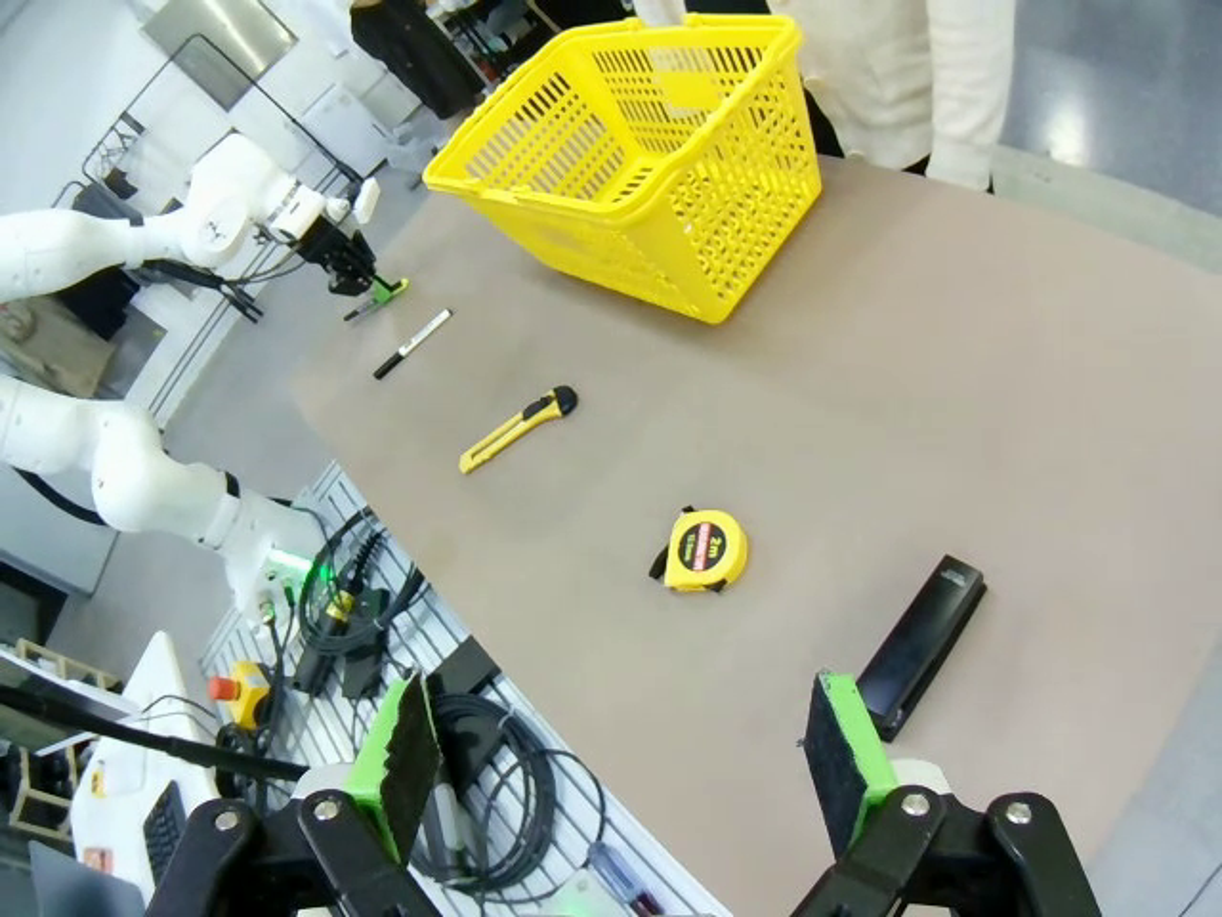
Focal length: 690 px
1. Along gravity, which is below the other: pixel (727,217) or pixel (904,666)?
Of pixel (727,217) and pixel (904,666), pixel (904,666) is lower.
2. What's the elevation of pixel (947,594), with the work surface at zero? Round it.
Pixel (947,594) is 0.04 metres above the work surface.
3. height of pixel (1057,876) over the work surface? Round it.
Relative to the work surface, the height of pixel (1057,876) is 0.35 metres.
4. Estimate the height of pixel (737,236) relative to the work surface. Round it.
Relative to the work surface, the height of pixel (737,236) is 0.07 metres.
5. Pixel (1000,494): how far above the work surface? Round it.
Relative to the work surface, the height of pixel (1000,494) is 0.00 metres.
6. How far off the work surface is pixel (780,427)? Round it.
Relative to the work surface, the height of pixel (780,427) is 0.00 metres.
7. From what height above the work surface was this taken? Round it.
The lens's height over the work surface is 0.46 metres.
